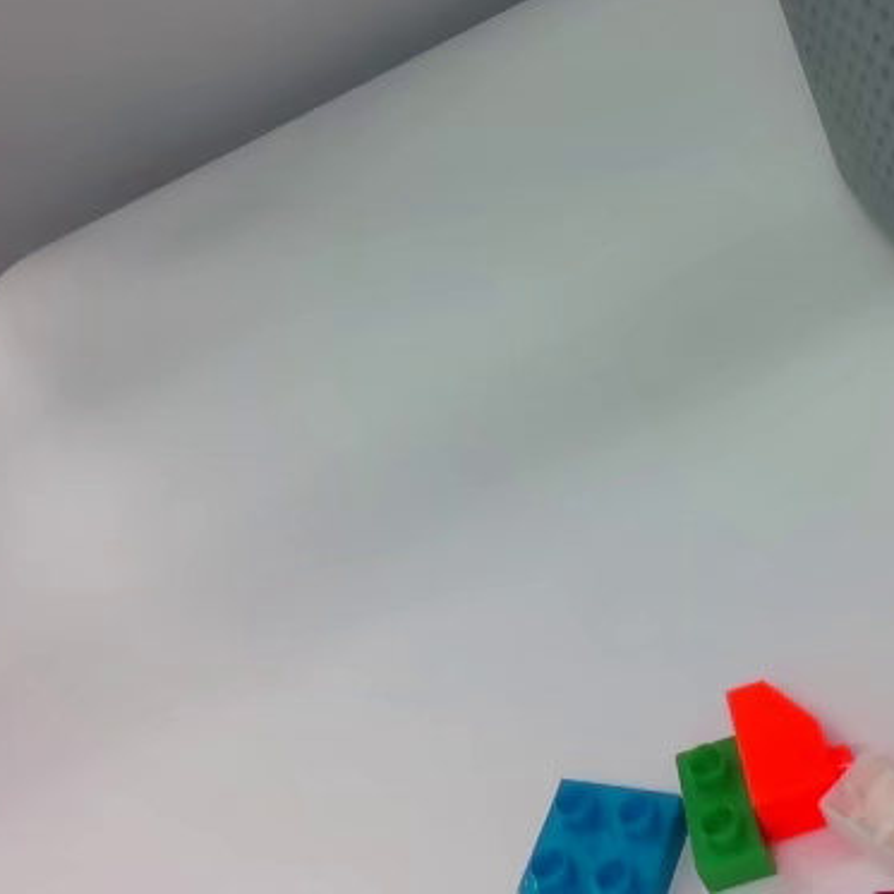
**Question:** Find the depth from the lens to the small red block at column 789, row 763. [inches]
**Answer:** 12.5 inches

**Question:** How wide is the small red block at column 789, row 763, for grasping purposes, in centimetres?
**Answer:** 1.9 centimetres

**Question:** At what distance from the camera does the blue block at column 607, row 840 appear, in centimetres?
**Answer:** 32.4 centimetres

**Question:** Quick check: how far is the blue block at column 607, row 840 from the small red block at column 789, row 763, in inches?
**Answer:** 1.7 inches

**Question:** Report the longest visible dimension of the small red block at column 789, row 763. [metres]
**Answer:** 0.029 metres

